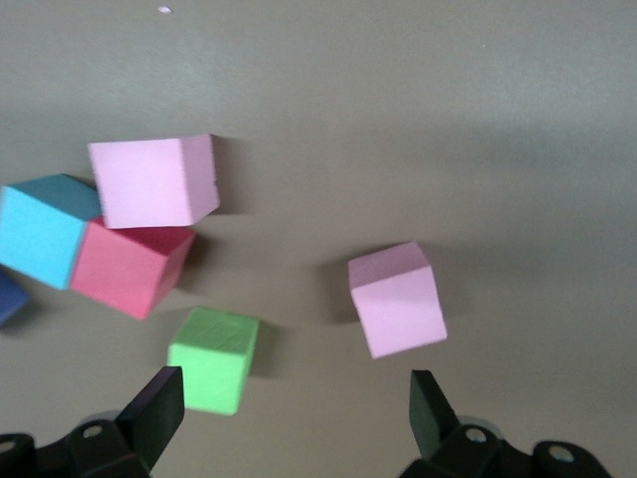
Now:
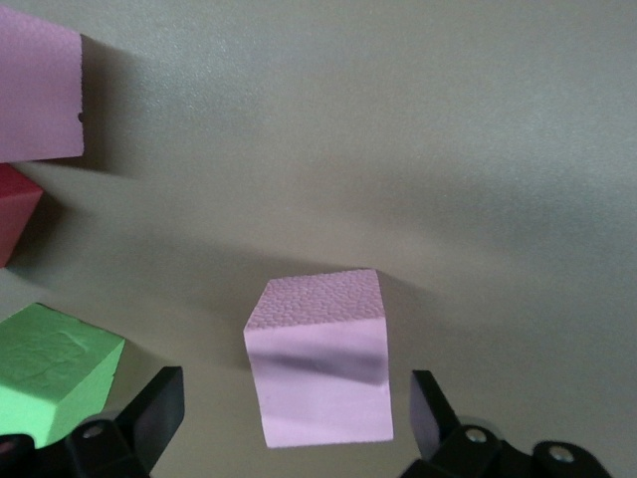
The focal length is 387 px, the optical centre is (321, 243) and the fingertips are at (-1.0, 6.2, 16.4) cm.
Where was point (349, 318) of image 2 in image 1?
[406, 271]
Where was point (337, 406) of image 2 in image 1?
[411, 324]
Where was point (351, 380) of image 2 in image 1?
[416, 307]
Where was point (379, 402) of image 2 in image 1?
[435, 317]
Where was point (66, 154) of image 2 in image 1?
[208, 210]
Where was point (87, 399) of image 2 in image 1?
[249, 357]
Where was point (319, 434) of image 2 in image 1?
[403, 343]
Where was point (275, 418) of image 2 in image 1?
[376, 338]
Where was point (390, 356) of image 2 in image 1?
[438, 290]
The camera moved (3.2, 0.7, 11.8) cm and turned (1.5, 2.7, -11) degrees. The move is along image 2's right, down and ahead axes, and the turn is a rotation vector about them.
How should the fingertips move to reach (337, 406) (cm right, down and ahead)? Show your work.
In image 1: (411, 324)
Lens distortion: small
Without the rotation = (411, 324) rotated by (-1.5, -2.7, 11) degrees = (375, 348)
Parallax in y = 348 - 406 = -58 px
Pixels from centre = 348 - 243 = 105 px
Depth = (focal length * move down - pixels from centre * move ahead) / parallax = (387 * 0.7 - 105 * 11.8) / (-58) = (270.9 - 1239) / (-58) = -968.1 / (-58) = 16.7 cm
Right of the camera = (x - centre x) * depth / focal length = (337 - 321) * 16.7 / 387 = 0.7 cm
Down from the camera = (y - centre y) * depth / focal length = (406 - 243) * 16.7 / 387 = 7.0 cm
Offset = (right, down, depth) - fingertips = (0.7, 7.0, 16.7) - (-1.0, 6.2, 16.4) = (1.7, 0.8, 0.3) cm
Would closing now pinch that exact spot? yes
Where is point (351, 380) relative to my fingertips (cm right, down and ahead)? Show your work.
In image 1: (416, 307)
Lens distortion: small
Without the rotation = (416, 307) rotated by (-1.5, -2.7, 11) degrees = (383, 332)
Parallax in y = 332 - 380 = -48 px
Pixels from centre = 332 - 243 = 89 px
Depth = (focal length * move down - pixels from centre * move ahead) / parallax = (387 * 0.7 - 89 * 11.8) / (-48) = (270.9 - 1050.2) / (-48) = -779.3 / (-48) = 16.2 cm
Right of the camera = (x - centre x) * depth / focal length = (351 - 321) * 16.2 / 387 = 1.3 cm
Down from the camera = (y - centre y) * depth / focal length = (380 - 243) * 16.2 / 387 = 5.7 cm
Offset = (right, down, depth) - fingertips = (1.3, 5.7, 16.2) - (-1.0, 6.2, 16.4) = (2.3, -0.5, -0.2) cm
Would closing now pinch that exact spot? maybe
